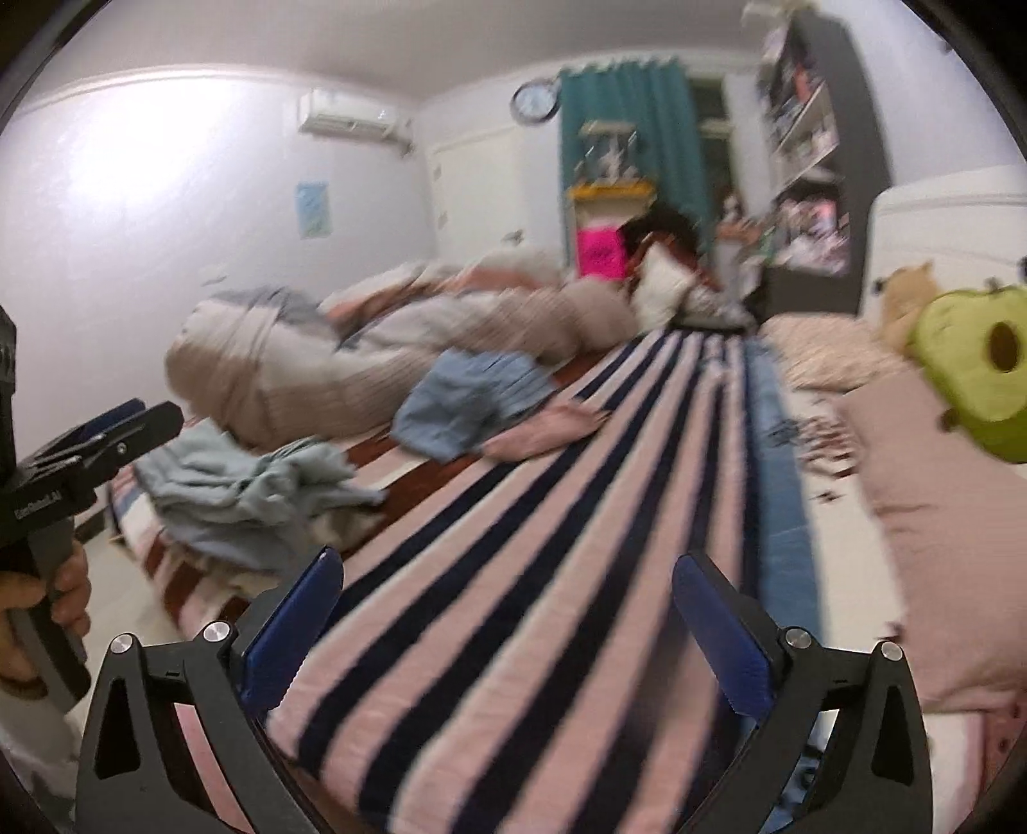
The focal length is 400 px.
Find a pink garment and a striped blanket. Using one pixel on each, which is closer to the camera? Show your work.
Pink garment: at (561, 424), depth ≈ 60.7 cm
Striped blanket: at (508, 670), depth ≈ 26.5 cm
Compare the depths: 26.5 < 60.7
Answer: striped blanket
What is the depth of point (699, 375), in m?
0.86
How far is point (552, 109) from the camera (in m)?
2.35
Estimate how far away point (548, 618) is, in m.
0.31
